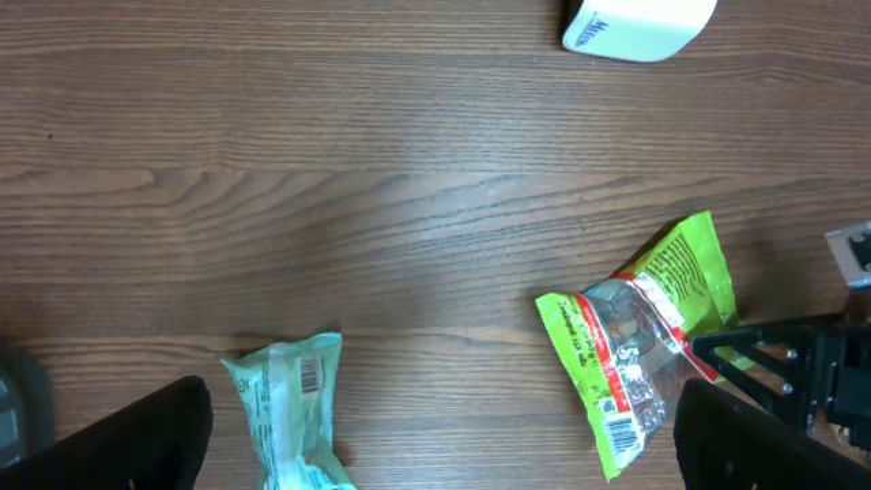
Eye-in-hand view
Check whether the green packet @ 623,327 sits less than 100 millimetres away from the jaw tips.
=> no
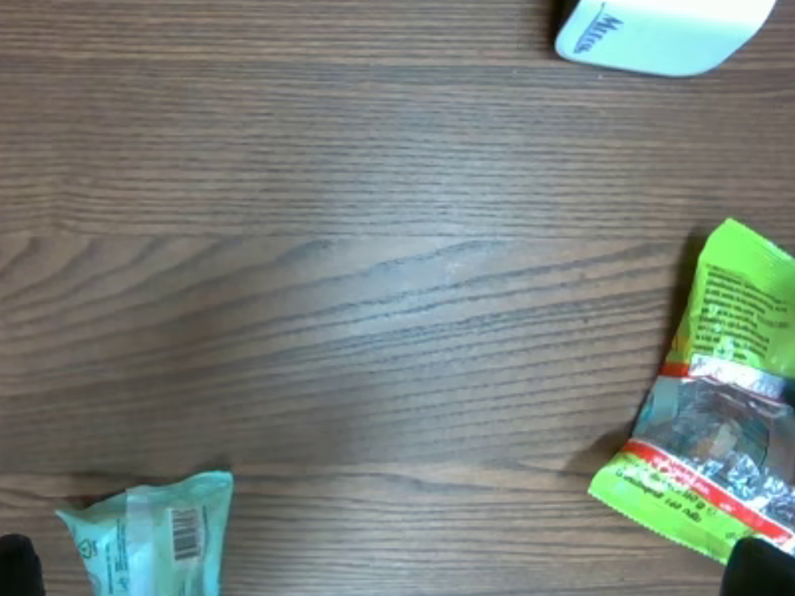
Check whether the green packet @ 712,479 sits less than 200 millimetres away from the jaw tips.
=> no
